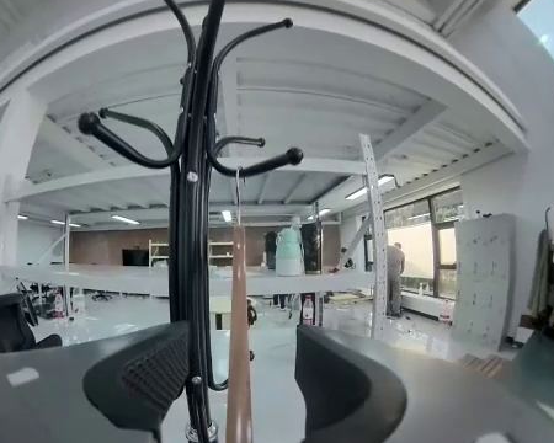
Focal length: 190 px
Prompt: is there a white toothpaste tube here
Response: No

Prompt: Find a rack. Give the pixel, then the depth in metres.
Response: (195, 235), 0.20 m

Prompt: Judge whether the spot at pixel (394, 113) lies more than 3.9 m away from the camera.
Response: No

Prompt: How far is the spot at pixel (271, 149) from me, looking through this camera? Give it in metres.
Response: Approx. 2.32 m

